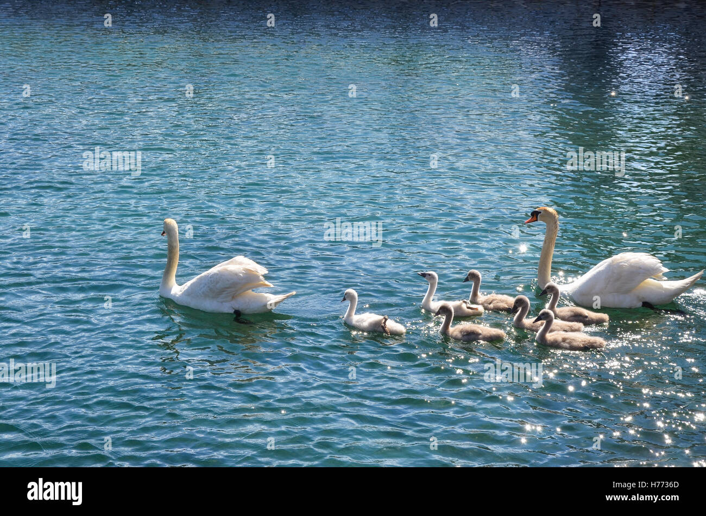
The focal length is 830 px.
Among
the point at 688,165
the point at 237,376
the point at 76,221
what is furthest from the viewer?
the point at 688,165

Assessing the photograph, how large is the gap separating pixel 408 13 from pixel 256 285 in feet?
131

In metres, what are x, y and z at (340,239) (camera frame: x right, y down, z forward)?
(-0.27, -0.42, 18.16)

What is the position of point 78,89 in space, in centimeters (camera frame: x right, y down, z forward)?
(-1006, -619, 3042)

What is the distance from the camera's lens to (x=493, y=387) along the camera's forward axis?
1215 cm

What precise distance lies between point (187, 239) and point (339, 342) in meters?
5.87

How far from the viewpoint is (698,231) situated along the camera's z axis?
18.3 metres

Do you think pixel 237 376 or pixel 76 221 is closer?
pixel 237 376

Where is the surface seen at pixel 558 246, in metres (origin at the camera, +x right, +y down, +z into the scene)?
(4.38, -0.26, 17.75)

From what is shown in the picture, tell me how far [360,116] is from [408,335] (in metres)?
15.8

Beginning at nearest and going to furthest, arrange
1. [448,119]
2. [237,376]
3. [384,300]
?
[237,376] → [384,300] → [448,119]

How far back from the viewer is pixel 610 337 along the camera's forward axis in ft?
44.8

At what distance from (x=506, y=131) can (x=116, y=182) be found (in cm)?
1253

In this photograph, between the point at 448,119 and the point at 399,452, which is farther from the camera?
the point at 448,119

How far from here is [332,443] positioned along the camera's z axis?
10867 mm

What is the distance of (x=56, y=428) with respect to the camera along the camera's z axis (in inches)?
438

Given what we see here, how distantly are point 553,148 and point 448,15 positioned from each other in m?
27.7

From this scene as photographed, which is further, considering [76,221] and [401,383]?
[76,221]

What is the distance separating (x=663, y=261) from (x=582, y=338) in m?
4.65

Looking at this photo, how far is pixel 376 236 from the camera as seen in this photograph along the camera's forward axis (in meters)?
18.3

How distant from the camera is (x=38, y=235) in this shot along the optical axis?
58.6 ft

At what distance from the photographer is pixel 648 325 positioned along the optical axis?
46.1ft
